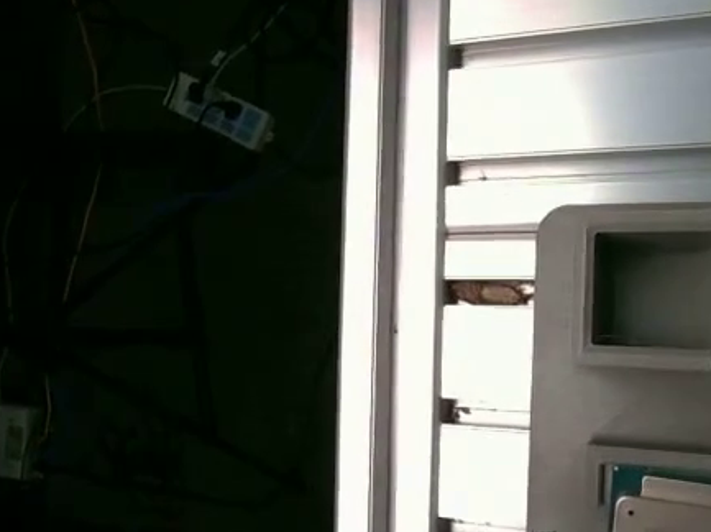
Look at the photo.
- What depth does the camera see pixel x=462, y=491 at? No need to be exact.
- 18 cm
- please estimate depth for pixel x=567, y=371
No need to be exact.
- 17 cm
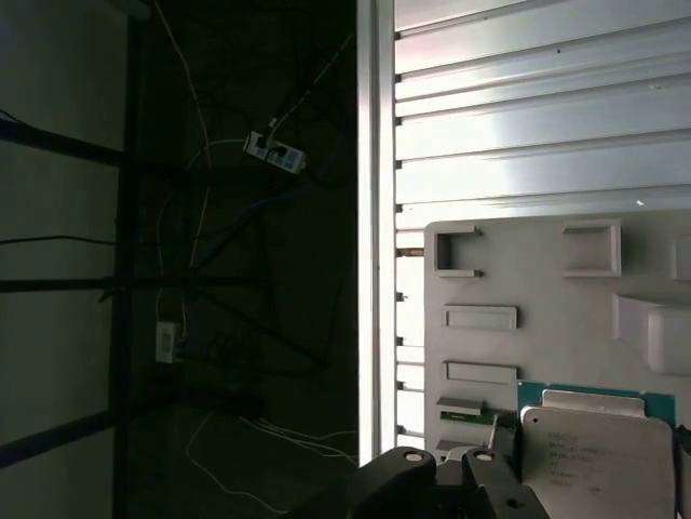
- What depth does the camera see the silvery cpu located at x=600, y=460 at? No need to be exact.
- 15 cm
- please estimate depth for pixel x=215, y=84
No need to be exact.
- 139 cm
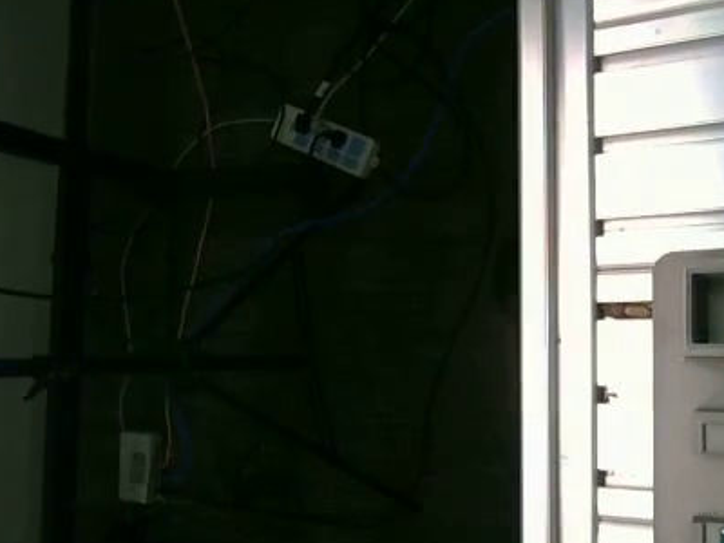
- What depth does the camera see pixel x=134, y=426 at? No need to be exact.
- 142 cm
- please estimate depth for pixel x=154, y=458
No need to be exact.
- 139 cm
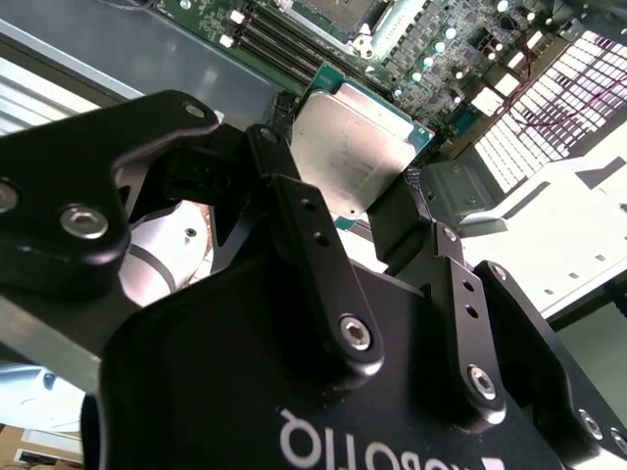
- What depth does the camera see the cpu located at x=358, y=157 at? No need to be exact.
- 15 cm
- please estimate depth for pixel x=614, y=191
No need to be exact.
- 43 cm
